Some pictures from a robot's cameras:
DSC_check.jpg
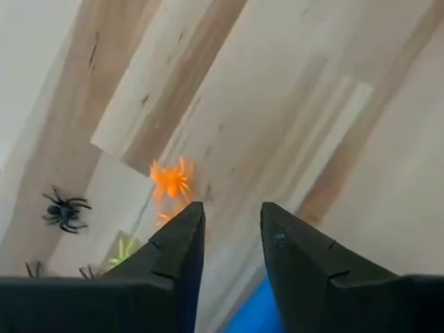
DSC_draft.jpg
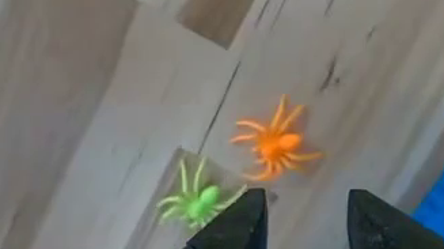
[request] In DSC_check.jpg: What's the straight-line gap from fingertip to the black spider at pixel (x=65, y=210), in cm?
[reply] 13.8
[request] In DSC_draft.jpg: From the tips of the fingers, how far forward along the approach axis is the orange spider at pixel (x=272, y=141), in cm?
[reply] 5.8
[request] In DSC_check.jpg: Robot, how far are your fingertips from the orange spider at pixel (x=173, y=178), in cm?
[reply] 8.7
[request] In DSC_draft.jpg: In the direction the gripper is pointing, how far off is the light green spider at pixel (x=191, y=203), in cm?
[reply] 5.4
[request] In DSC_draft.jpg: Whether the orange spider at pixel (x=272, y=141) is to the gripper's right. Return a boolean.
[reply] False
